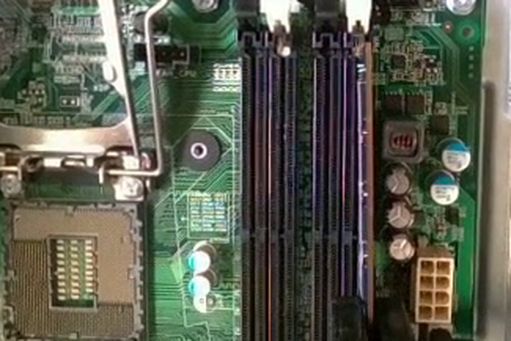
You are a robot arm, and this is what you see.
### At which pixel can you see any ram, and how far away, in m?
column 368, row 183, 0.17 m

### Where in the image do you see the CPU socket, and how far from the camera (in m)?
column 66, row 267, 0.18 m

